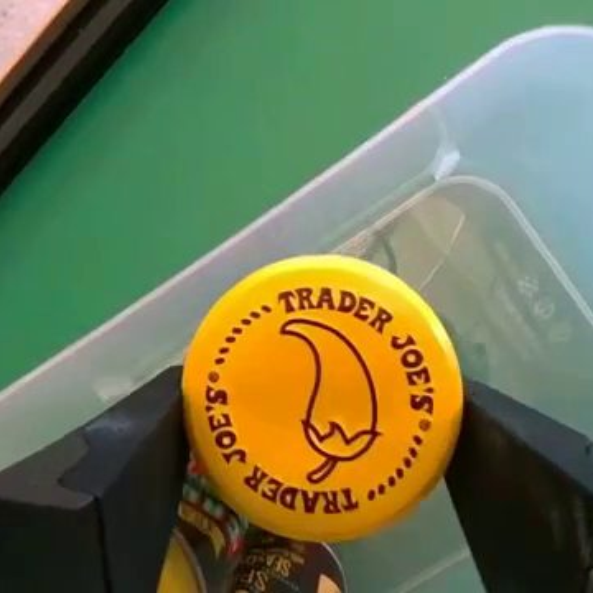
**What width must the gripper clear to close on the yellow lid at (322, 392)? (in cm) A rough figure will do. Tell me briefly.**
To fit around the yellow lid at (322, 392), the fingers should spread 5 centimetres.

